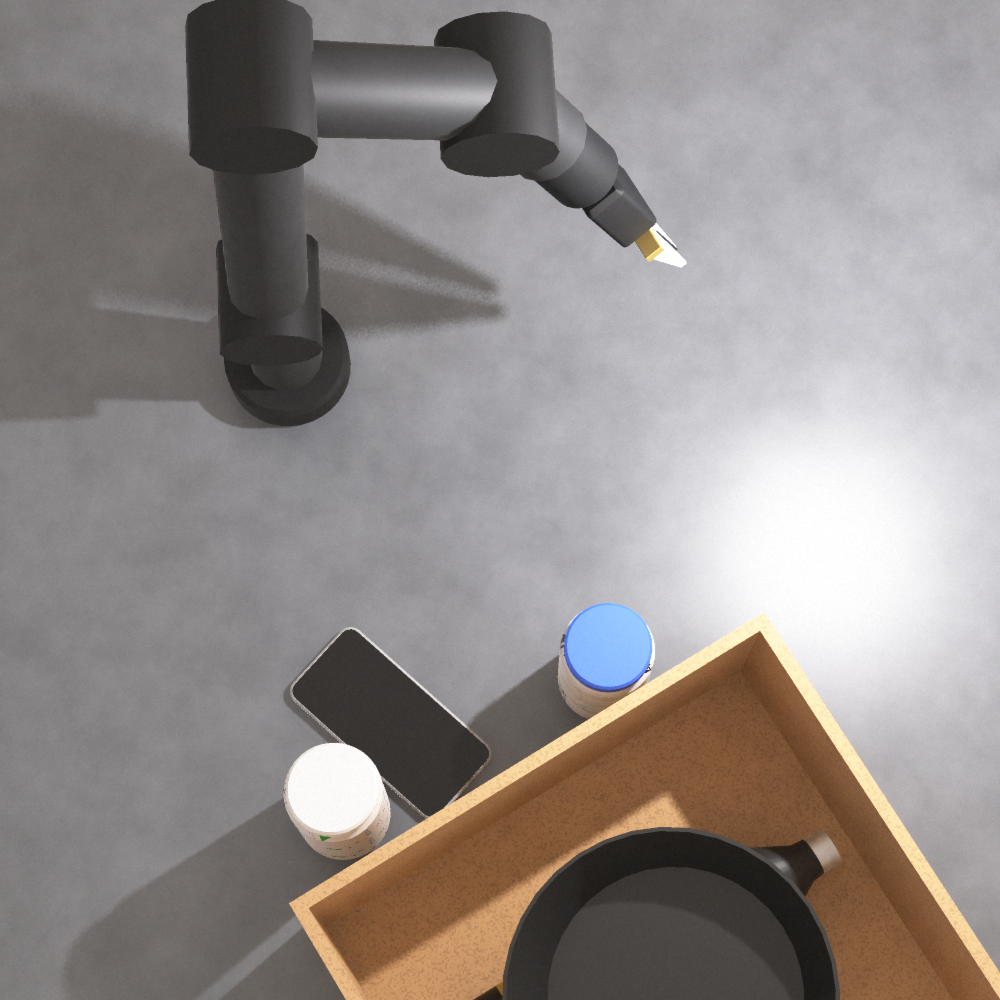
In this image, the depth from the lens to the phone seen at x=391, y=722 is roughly 202 cm.
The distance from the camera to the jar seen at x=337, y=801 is 186 cm.
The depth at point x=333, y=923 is 199 cm.
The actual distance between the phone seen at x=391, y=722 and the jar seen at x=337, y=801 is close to 17 cm.
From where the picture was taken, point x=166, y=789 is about 201 cm away.
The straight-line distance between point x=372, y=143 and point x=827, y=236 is 38 cm.
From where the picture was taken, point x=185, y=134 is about 215 cm away.
